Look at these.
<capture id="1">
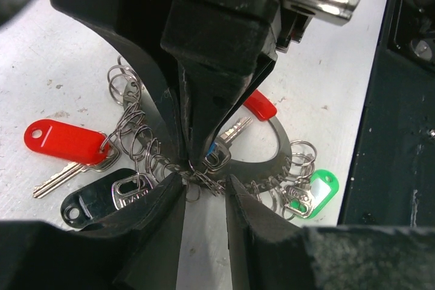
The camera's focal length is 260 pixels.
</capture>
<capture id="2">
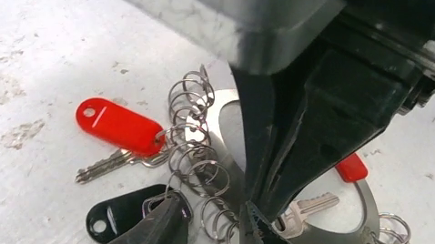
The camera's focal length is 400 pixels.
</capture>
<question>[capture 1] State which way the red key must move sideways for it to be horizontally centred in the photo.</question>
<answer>right</answer>
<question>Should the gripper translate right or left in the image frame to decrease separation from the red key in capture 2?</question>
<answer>left</answer>
